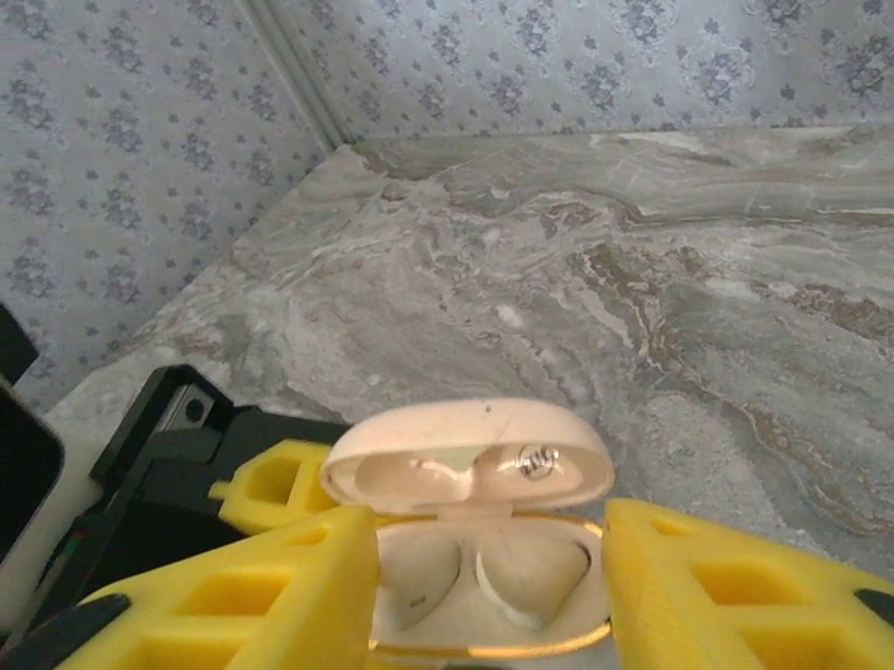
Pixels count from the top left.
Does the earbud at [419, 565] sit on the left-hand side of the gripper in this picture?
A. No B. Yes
B
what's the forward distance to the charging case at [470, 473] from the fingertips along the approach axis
0.3 in
